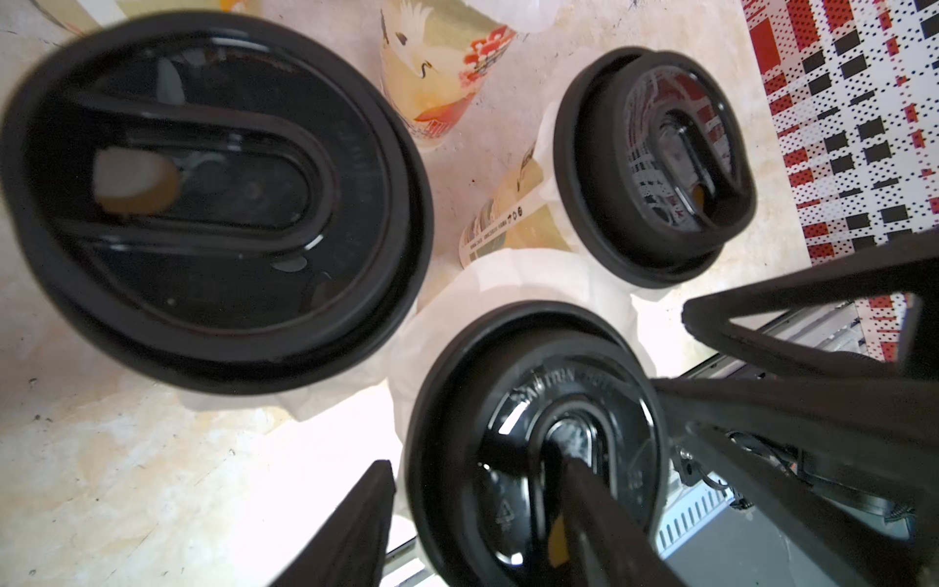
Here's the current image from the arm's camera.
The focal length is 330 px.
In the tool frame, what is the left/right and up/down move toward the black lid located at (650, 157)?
Right by 62 mm, up by 74 mm.

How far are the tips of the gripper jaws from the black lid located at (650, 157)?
114 mm.

